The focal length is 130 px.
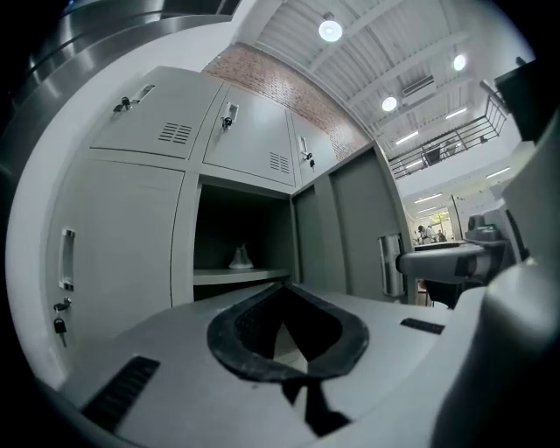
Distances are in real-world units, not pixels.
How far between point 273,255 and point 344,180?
0.982ft

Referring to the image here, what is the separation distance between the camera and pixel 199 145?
0.251 meters

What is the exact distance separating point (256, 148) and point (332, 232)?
30.1 centimetres

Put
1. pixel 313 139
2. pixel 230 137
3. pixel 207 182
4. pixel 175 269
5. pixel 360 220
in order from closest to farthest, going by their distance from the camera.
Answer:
pixel 175 269 < pixel 360 220 < pixel 207 182 < pixel 230 137 < pixel 313 139

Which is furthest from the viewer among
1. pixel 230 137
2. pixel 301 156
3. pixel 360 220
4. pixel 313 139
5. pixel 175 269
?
pixel 313 139

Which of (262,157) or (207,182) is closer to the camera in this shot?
(207,182)

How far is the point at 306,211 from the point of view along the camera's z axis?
0.337 m

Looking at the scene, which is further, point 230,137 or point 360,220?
point 230,137

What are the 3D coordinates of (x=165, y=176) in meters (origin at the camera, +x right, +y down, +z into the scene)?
(-0.222, -0.090, 0.200)

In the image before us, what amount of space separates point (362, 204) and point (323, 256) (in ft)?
0.458

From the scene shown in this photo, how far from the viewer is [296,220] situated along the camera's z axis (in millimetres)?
362

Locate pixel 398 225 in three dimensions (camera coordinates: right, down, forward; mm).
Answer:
(188, 4, 170)

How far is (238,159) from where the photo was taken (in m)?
0.301

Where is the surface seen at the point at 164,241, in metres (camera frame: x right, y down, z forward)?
(-0.197, 0.033, 0.181)

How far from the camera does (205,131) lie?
264 millimetres

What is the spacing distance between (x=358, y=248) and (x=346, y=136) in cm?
298.8

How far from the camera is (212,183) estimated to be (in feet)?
0.886

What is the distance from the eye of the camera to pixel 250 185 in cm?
30.6

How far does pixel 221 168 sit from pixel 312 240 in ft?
0.889

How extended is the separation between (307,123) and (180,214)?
0.672m

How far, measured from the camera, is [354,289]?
0.712ft

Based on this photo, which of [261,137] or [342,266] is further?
[261,137]

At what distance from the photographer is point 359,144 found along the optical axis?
8.947ft
